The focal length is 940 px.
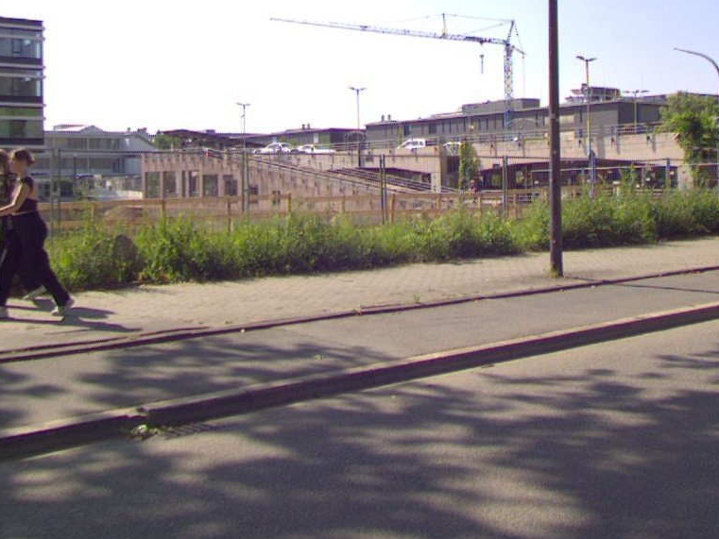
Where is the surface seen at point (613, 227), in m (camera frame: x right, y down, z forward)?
(5.20, -0.85, 19.26)

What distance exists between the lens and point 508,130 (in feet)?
178

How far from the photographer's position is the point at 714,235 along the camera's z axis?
2096cm

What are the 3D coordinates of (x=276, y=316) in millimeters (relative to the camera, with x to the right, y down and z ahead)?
(-840, 445, 9564)

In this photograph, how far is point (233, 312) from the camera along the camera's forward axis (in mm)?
9830

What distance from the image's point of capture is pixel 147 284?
12.5 meters

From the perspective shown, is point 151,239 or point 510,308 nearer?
point 510,308

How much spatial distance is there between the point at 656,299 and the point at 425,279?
9.97 feet

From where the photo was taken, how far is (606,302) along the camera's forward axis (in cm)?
1109

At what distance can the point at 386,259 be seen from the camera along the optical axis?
50.6 ft

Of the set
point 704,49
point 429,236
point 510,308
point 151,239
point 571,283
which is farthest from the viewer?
point 704,49

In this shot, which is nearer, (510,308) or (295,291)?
(510,308)

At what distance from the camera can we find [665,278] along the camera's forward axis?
1334cm

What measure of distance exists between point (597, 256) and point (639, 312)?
6215 millimetres

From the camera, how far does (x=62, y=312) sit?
9.82 meters

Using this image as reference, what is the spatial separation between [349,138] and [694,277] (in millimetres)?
63498

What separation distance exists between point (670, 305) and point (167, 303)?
5.73m

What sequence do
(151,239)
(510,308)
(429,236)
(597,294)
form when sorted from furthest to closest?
1. (429,236)
2. (151,239)
3. (597,294)
4. (510,308)

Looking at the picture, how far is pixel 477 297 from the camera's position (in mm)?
11260

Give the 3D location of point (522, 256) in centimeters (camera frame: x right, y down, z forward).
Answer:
(282, -23, 1625)

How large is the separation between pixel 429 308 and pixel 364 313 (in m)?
0.94

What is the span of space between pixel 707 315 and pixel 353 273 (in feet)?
16.8
